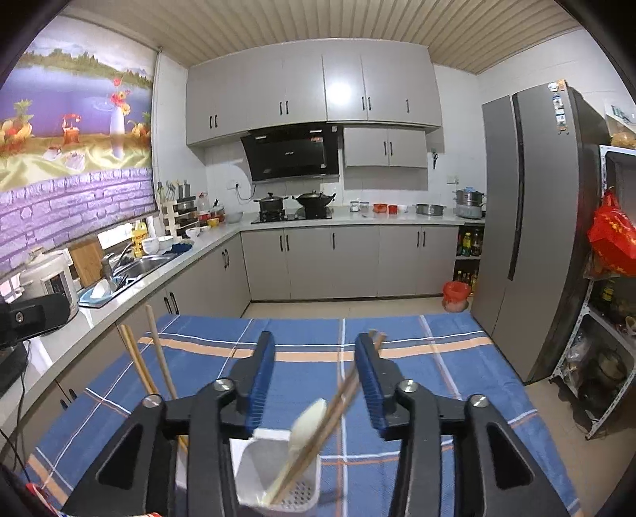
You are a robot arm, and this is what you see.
Find the distance between point (x=399, y=344) and the camera. Round it.

~0.4 m

Is the separation between the pale spoon at (x=306, y=420) and the camera under 0.41 m?

Yes

Estimate how far the pale spoon at (x=306, y=420) lies from point (x=396, y=234) in the physical scene. Round it.

~2.0 m

Work out how far point (x=330, y=141) is from the camera's viewpoint. Round it.

~2.0 m

Is point (x=335, y=249) located more distant from the camera compared to point (x=361, y=192)?

No

